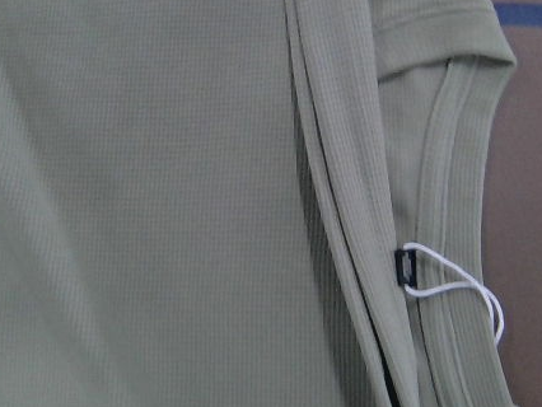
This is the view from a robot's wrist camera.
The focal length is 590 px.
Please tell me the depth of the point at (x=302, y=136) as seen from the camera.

24.9 centimetres

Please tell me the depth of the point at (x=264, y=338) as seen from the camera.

23.7 centimetres

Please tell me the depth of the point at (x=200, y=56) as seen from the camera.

25.6 centimetres

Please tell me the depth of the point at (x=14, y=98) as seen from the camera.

25.2 centimetres

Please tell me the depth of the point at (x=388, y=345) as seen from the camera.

22.9 centimetres

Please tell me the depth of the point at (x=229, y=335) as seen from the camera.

23.8 centimetres

